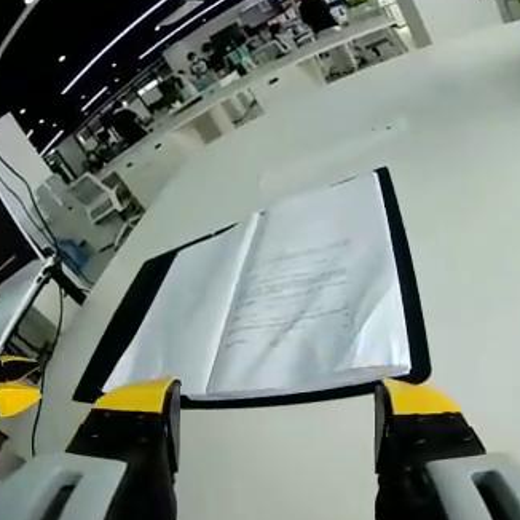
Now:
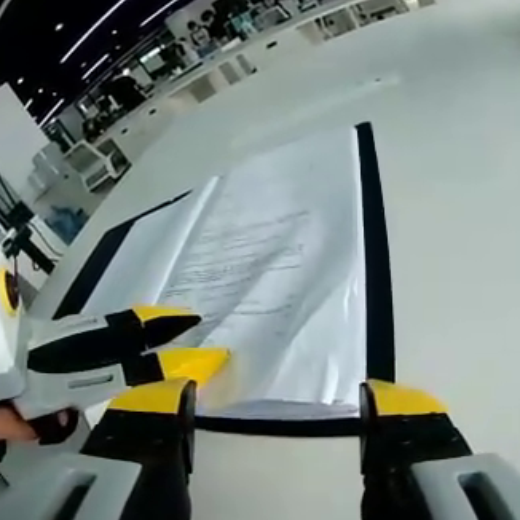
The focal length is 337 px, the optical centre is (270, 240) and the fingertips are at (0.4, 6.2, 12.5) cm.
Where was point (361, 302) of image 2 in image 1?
[401, 309]
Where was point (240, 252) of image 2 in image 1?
[294, 272]
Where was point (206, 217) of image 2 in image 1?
[258, 246]
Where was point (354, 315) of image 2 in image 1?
[399, 317]
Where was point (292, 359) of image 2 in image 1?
[360, 344]
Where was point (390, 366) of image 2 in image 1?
[426, 358]
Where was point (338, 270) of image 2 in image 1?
[382, 283]
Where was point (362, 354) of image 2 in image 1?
[406, 347]
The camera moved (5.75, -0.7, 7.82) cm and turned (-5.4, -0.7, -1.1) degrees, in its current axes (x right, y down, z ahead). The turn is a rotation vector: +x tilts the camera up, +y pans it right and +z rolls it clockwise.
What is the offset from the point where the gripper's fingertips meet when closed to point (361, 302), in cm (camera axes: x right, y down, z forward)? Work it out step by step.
Same point in image 1: (401, 309)
Lens distortion: too large to triangulate
Estimated depth ≈ 18.5 cm
Right of the camera ≈ 5.2 cm
Down from the camera ≈ 3.5 cm
From the fingertips = (right, down, depth) − fingertips = (5.2, 3.5, 18.5) − (0.4, 6.2, 12.5) = (4.8, -2.7, 6.0) cm
Between the fingers? no
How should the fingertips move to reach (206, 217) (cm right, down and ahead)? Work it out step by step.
Same point in image 1: (258, 246)
Lens distortion: small
Corrected for the turn = (258, 246) rotated by (5.4, 0.7, 1.1) degrees = (262, 214)
Disparity in x = 262 − 206 = 56 px
Pixels from centre = 262 − 270 = -8 px
Depth = (focal length × move right − pixels from centre × move ahead) / disparity = (337 × 5.75 − (-8) × 7.82) / 56 = (1937.75 − (-62.56)) / 56 = 2000.31 / 56 = 35.7 cm
Right of the camera = (x − centre x) × depth / focal length = (206 − 270) × 35.7 / 337 = -6.8 cm
Down from the camera = (y − centre y) × depth / focal length = (217 − 240) × 35.7 / 337 = -2.4 cm
From the fingertips = (right, down, depth) − fingertips = (-6.8, -2.4, 35.7) − (0.4, 6.2, 12.5) = (-7.2, -8.6, 23.2) cm
Between the fingers? no
